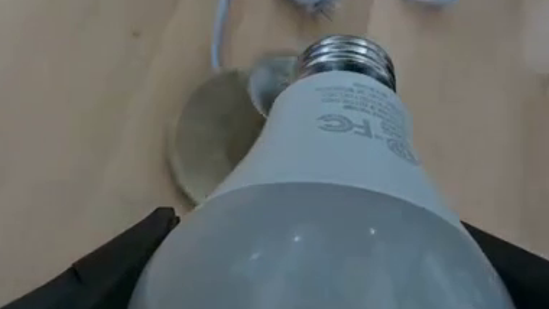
Determine whether pixel x=522, y=270 or pixel x=275, y=23 is closer to the camera.
pixel x=522, y=270

Looking at this photo, what's the depth of pixel x=421, y=45? (Unit: centimeters) Digits only.
33.5

So how far away from us is pixel x=334, y=71 in this picture? (Unit: centimeters) Digits only.
11.9

